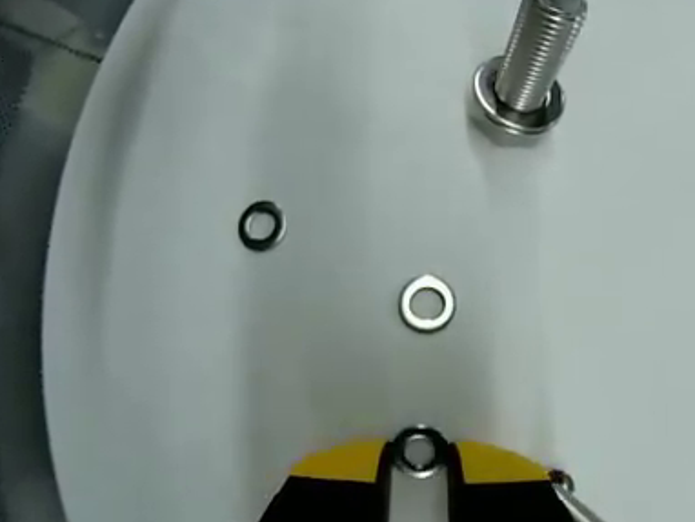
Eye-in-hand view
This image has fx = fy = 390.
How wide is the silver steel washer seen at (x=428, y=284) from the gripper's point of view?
Roughly 1.8 centimeters.

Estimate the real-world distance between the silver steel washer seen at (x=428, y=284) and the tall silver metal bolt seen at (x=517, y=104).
7.2 centimeters or so.

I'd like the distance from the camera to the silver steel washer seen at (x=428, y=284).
Close to 13.2 centimeters.

